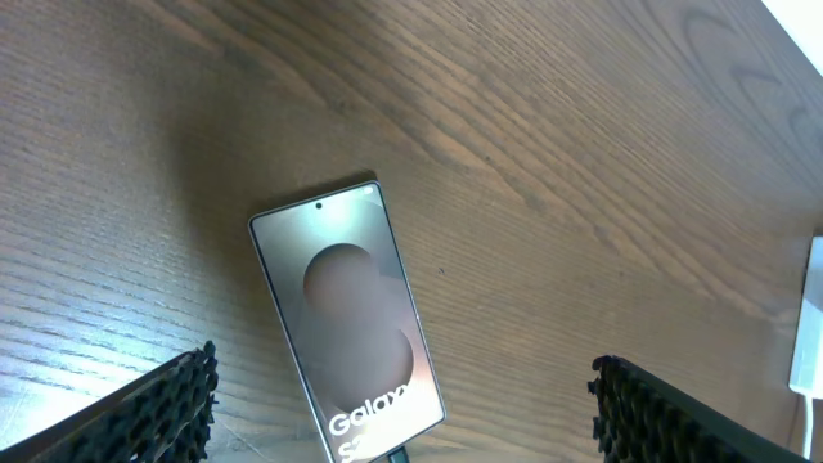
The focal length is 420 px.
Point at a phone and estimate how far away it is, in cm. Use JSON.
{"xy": [324, 238], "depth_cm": 23.4}
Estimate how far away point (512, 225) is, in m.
0.311
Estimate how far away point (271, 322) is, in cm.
23.1
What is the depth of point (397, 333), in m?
0.257
